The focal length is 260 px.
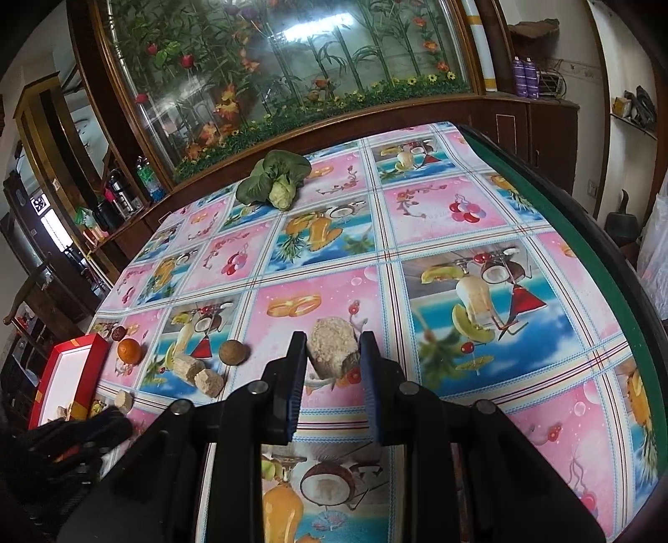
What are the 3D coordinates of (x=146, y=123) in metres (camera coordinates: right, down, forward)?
(-1.106, -0.908, 1.032)

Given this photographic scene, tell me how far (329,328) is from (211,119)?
1419mm

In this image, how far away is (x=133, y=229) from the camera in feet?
4.181

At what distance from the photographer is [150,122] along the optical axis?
3.413 ft

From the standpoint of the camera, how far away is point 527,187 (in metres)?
0.249

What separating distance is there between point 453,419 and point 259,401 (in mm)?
62

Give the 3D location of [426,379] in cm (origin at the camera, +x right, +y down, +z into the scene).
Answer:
(6.1, 6.7, 14.7)

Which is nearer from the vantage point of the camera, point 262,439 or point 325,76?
point 262,439

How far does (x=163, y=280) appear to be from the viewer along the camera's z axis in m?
0.377

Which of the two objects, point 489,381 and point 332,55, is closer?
point 489,381

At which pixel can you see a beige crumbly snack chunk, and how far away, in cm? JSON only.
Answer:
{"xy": [331, 348], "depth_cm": 11.0}

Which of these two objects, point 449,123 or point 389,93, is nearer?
point 449,123

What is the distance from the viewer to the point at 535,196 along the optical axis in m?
0.231

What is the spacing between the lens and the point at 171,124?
1.079 metres

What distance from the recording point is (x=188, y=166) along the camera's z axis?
4.104 ft

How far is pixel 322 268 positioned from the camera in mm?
259

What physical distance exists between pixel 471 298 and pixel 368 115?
1.127m

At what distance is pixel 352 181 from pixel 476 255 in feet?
0.826
